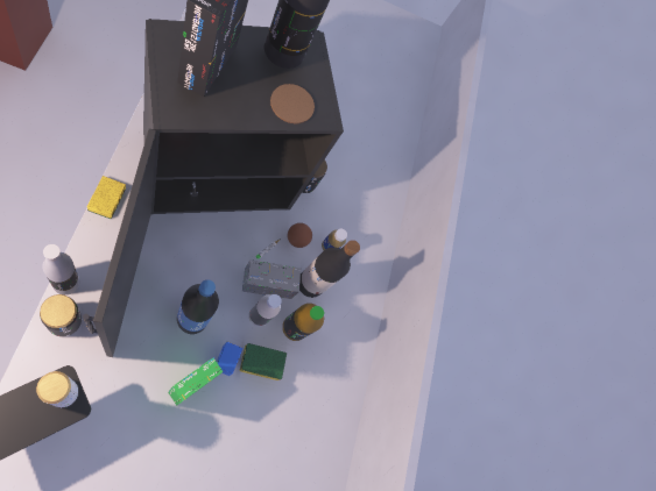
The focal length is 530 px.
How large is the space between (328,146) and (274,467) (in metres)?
0.74

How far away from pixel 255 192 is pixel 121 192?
34.6 cm

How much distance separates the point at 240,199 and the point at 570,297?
1.72 metres

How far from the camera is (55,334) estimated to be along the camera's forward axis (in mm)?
1124

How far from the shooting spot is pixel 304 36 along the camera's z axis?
1002 millimetres

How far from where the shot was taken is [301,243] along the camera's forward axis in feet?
4.48

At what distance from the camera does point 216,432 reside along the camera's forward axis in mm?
1194

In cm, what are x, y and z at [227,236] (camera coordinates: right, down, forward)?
(-26.3, -2.3, 135.7)

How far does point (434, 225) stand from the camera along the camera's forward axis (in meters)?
1.32

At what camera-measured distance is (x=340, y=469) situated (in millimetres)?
1262

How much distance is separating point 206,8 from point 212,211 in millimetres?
631

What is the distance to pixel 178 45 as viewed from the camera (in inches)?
40.00

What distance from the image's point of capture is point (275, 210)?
1.43 metres

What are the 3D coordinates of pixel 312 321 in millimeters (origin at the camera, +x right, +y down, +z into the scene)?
(-36, 171, 1191)
